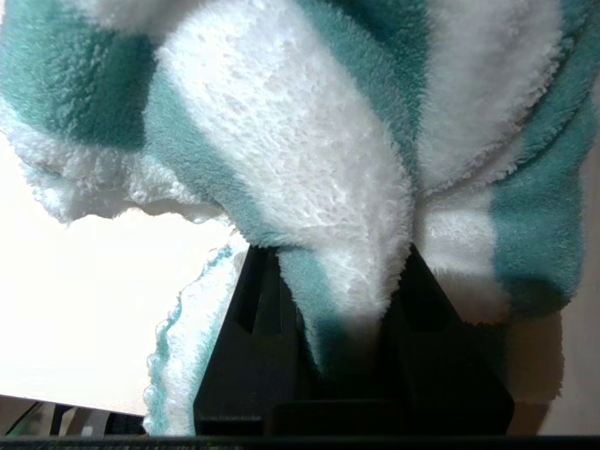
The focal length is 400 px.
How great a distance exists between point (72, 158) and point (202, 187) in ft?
0.09

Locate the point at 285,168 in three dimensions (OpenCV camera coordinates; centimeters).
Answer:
(-0.3, -1.1, 7.8)

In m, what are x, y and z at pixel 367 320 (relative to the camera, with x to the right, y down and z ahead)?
(0.014, 0.020, 0.085)

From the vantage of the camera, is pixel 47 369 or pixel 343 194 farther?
pixel 47 369

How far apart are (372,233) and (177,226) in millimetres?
213

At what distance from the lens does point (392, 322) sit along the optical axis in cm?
8.3

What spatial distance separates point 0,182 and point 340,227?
0.31 meters

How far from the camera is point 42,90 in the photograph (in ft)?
0.25

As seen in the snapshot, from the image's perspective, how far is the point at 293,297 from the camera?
0.09 metres

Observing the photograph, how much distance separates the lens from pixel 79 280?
0.894 feet

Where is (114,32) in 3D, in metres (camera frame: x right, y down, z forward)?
(-0.034, -0.036, 0.074)

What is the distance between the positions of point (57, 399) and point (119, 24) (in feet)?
0.88

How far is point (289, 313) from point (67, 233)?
254 mm

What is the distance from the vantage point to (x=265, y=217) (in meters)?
0.08

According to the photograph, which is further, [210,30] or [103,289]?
[103,289]

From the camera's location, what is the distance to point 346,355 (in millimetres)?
85

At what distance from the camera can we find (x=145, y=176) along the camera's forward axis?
0.10m

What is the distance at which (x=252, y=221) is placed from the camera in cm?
8.5

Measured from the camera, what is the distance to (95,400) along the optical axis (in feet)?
0.84

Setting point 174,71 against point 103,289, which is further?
point 103,289
